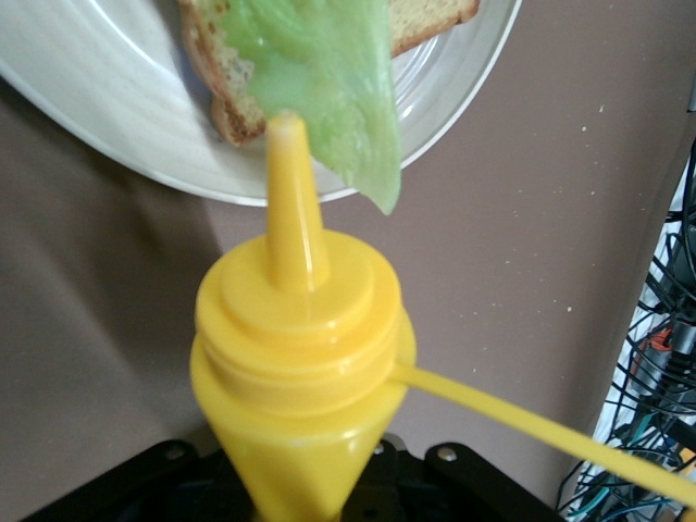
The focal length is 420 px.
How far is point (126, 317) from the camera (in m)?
0.17
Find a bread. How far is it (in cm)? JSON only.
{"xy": [417, 21], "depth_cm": 15.9}
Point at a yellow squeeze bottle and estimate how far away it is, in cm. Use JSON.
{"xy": [302, 325], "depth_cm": 8.0}
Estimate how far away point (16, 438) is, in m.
0.16
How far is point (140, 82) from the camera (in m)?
0.13
